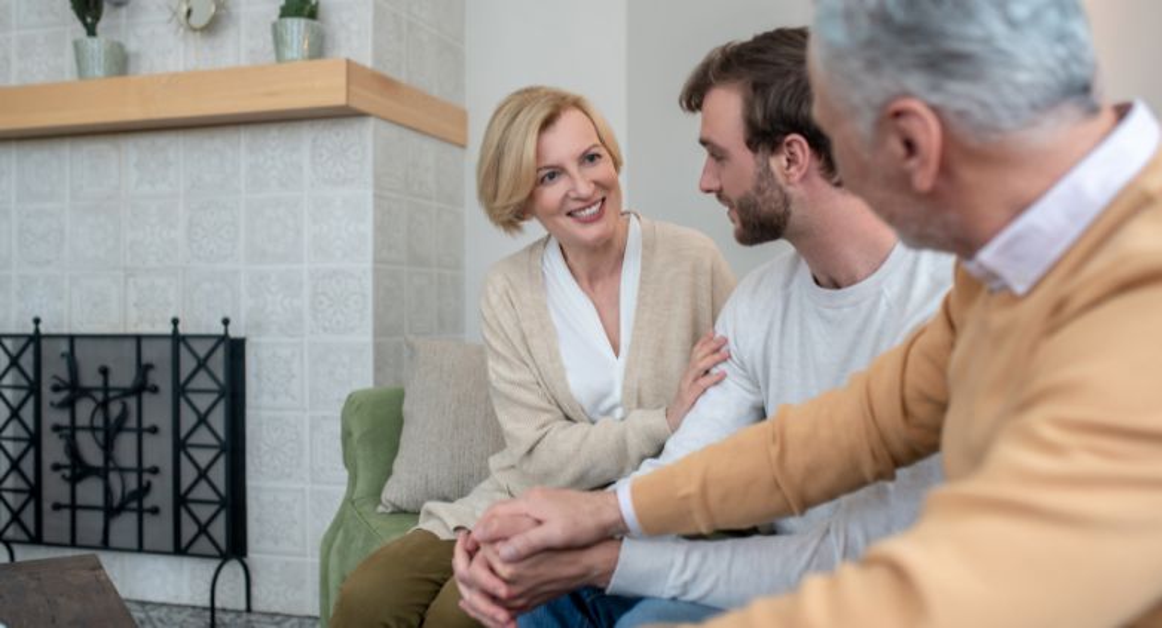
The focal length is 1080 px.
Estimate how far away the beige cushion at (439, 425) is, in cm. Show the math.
Opposite edges: (450, 338), (416, 513)
True size ≈ 38.5 cm
Apparent size = √((450 - 416)² + (513 - 338)²) = 178 px
Distance from the camera = focal length · true size / apparent size = 1080 · 38.5 / 178 = 233.6 cm
